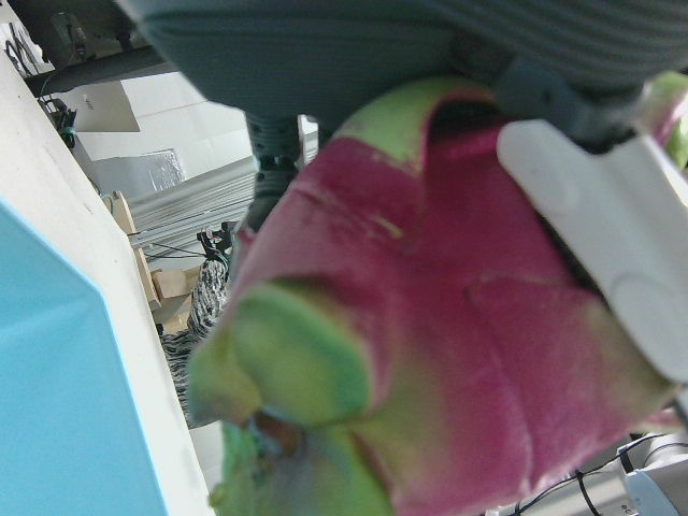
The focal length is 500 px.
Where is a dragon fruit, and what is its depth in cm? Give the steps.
Position in the image: (410, 359)
Edge pixels: (224, 441), (549, 237)
Size in the image = sqrt((549 - 224)^2 + (441 - 237)^2) = 384 px
Physical size ≈ 6.9 cm
Distance = focal length * physical size / size in the image = 500 * 6.9 / 384 = 9.0 cm
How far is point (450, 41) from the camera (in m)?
0.079
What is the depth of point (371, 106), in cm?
8.6
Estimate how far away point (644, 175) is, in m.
0.070
